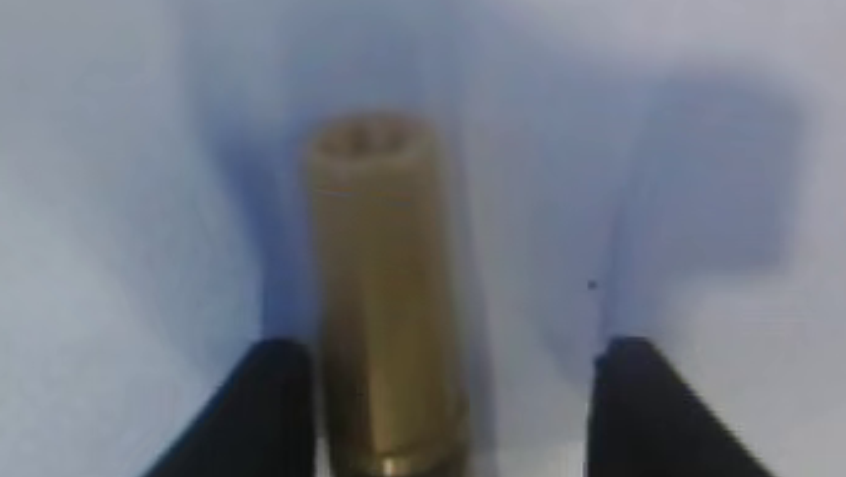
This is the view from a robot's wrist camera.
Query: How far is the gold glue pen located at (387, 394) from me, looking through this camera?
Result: 11.3 cm.
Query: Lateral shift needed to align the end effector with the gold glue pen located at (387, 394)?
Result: Left 0.6 cm.
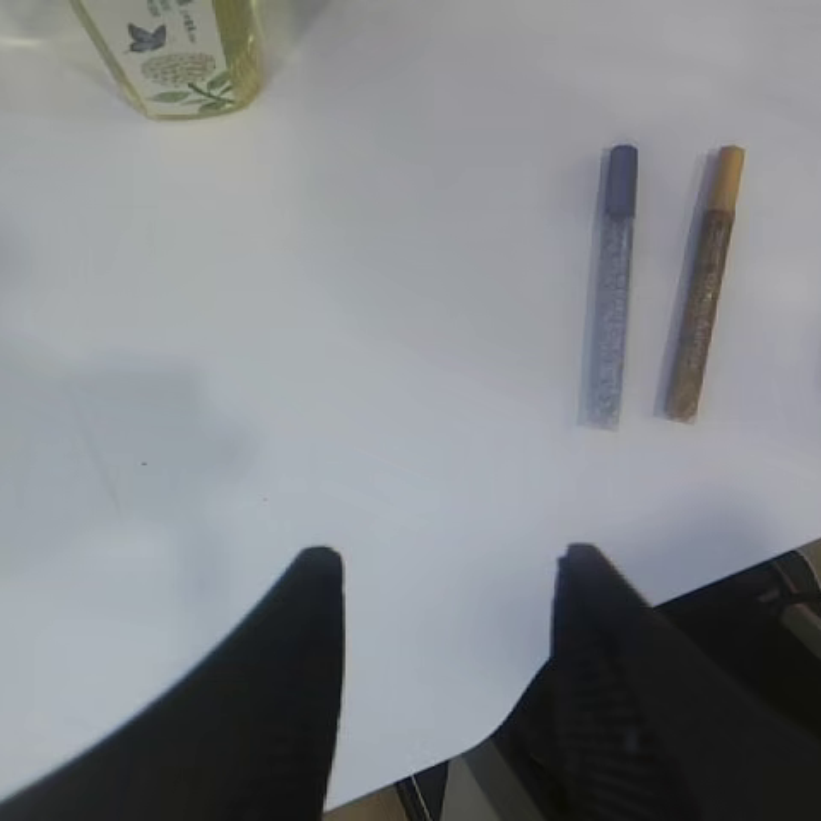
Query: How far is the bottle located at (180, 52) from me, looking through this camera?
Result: 32.2 cm.
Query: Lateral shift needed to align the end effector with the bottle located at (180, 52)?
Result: Left 10.1 cm.
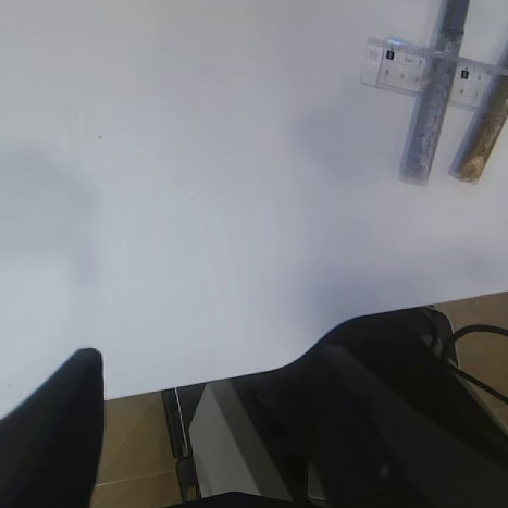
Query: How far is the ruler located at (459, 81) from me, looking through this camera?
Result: 34.1 cm.
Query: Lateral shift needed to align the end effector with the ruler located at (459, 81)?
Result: Right 16.0 cm.
